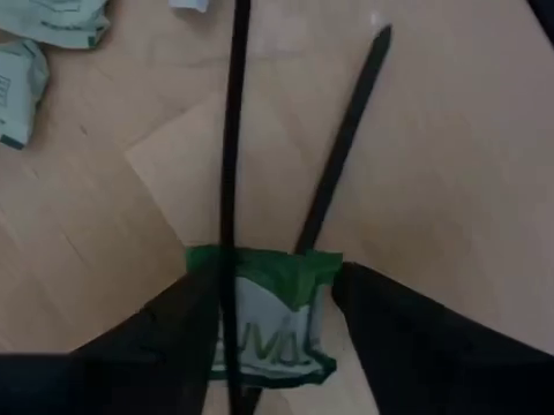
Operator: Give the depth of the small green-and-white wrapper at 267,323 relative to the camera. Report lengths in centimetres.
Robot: Roughly 9.4cm.
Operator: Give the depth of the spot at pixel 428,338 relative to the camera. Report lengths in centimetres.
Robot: Roughly 6.7cm.
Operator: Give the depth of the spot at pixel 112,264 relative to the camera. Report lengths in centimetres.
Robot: Roughly 8.5cm.
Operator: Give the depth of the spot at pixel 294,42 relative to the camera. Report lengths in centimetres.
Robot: Roughly 7.7cm.
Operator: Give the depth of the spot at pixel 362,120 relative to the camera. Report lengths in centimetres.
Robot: Roughly 7.9cm.
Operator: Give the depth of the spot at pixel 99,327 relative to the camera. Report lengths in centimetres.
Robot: Roughly 7.6cm.
